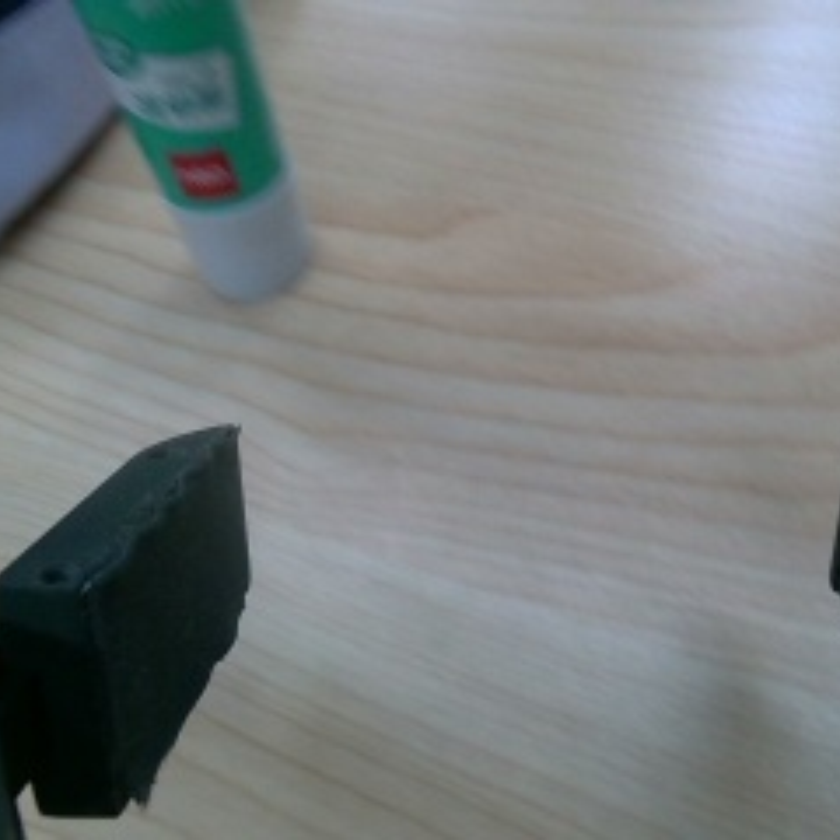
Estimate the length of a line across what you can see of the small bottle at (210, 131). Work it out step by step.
Real size ≈ 2.3 cm
Edges: (147, 160), (269, 106)
Size in pixels = √((269 - 147)² + (160 - 106)²) = 133 px
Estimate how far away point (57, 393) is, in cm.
15.2
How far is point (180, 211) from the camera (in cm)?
14.4
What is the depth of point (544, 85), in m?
0.200
